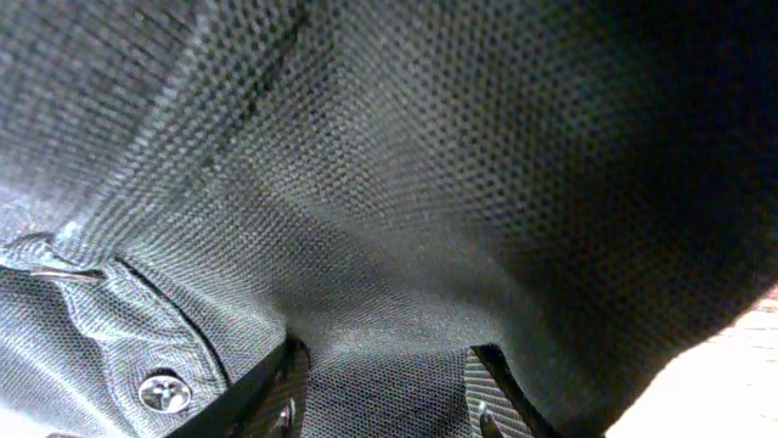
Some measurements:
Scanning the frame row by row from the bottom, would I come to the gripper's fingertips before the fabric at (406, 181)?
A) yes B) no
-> A)
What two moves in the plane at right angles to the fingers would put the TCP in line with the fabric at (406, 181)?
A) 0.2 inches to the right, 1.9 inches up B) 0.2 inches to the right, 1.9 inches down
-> A)
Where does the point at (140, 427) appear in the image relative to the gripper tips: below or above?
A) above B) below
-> B)
